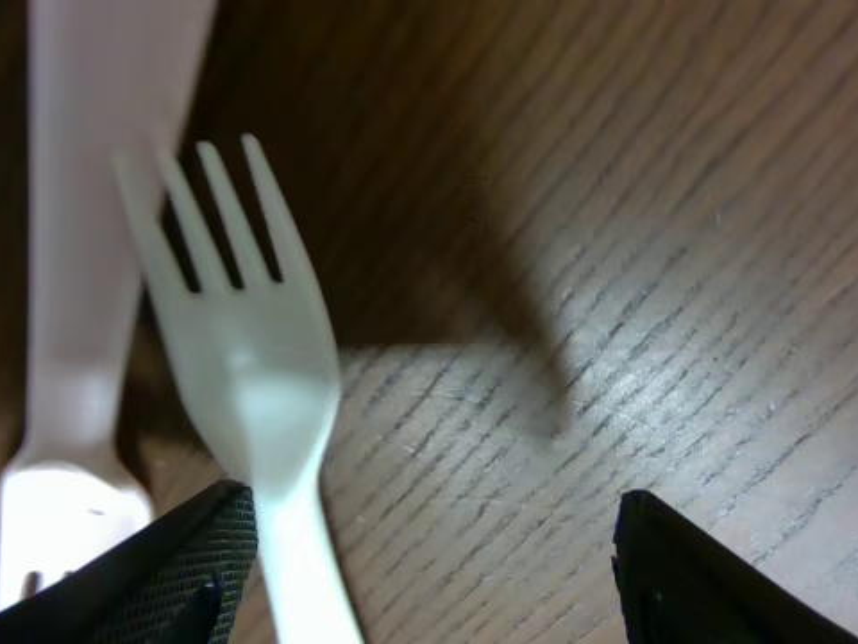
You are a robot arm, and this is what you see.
Which side edge of the image, left or right, would the white utensil near (251, 347) reach if pushed sideways along the longest route out?
right
If objects were handed over in order from the top of the image to the bottom, which of the handle near (311, 609) or the white utensil near (251, 347) would be handed over last?
the handle
